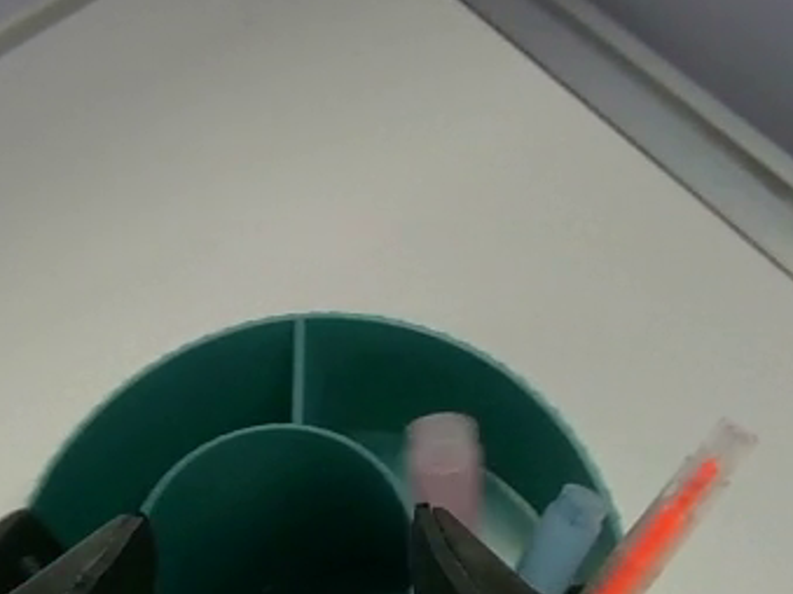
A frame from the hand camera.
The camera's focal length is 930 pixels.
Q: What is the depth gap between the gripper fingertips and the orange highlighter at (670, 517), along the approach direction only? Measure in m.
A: 0.030 m
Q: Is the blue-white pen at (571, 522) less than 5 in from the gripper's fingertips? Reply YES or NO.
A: YES
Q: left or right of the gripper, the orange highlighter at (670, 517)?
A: right
